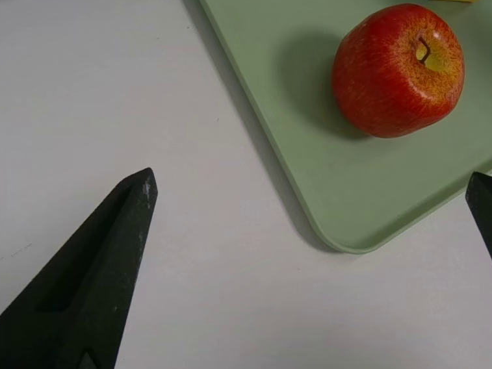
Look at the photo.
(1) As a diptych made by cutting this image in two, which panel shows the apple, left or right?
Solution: right
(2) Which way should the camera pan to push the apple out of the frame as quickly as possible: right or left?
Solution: left
